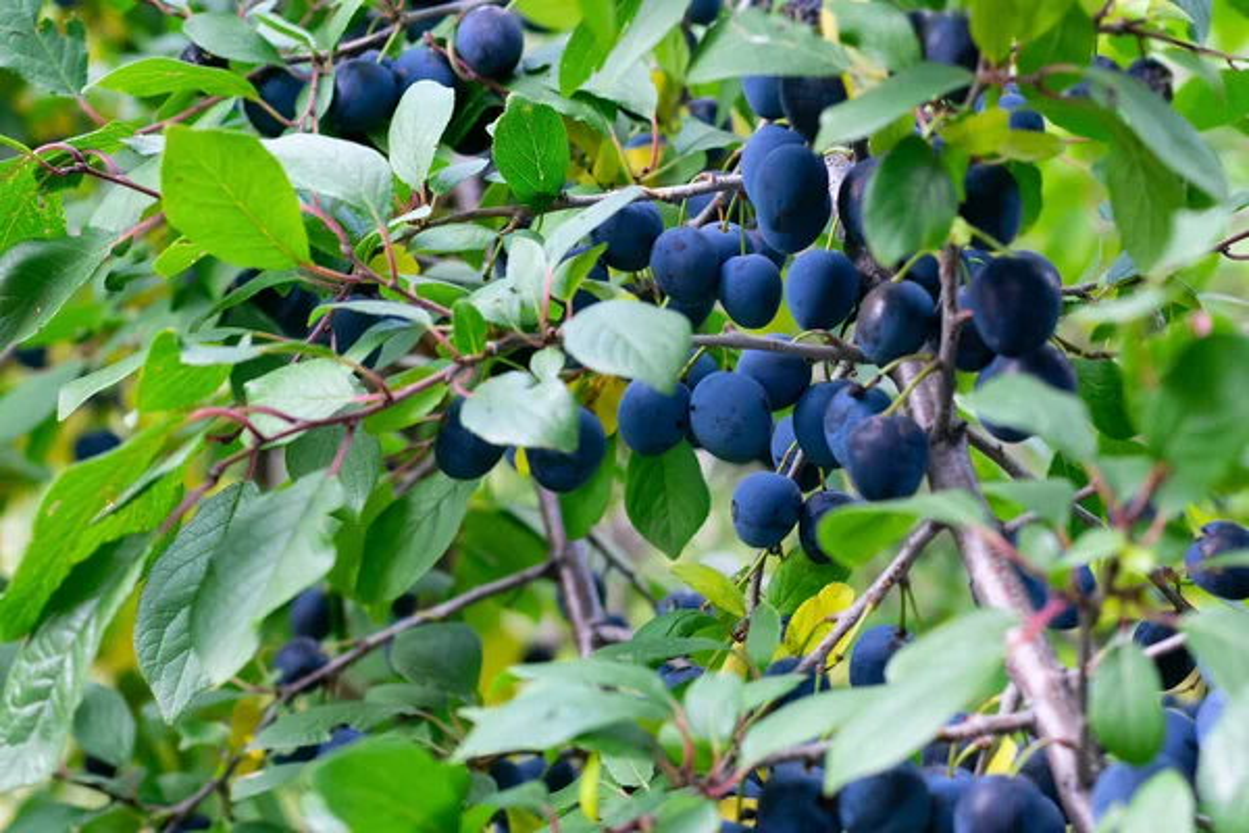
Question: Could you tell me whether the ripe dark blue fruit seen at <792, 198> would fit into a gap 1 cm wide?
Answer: No.

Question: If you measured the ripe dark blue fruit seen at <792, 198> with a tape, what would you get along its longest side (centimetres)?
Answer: 2.9 cm or so.

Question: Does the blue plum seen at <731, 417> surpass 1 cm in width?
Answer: Yes.

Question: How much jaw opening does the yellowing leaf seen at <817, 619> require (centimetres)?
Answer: 1.6 cm, roughly.

